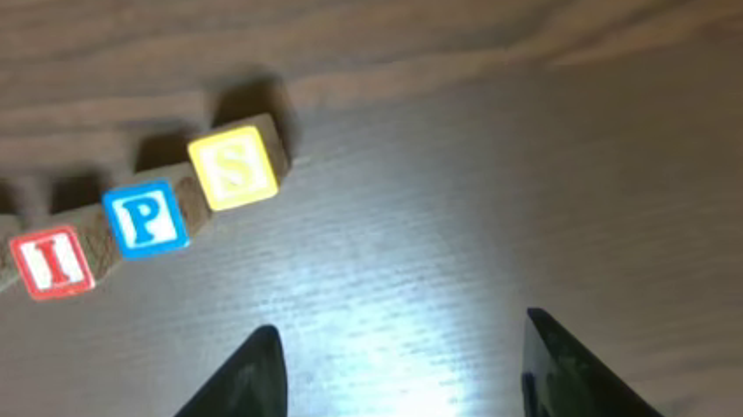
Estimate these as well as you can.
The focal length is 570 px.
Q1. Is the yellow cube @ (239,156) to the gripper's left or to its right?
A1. left

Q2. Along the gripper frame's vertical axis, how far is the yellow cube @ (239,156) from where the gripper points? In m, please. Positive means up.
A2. -0.025

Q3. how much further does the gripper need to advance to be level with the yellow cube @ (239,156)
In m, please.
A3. 0.137

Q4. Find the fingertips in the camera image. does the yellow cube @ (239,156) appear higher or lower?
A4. higher

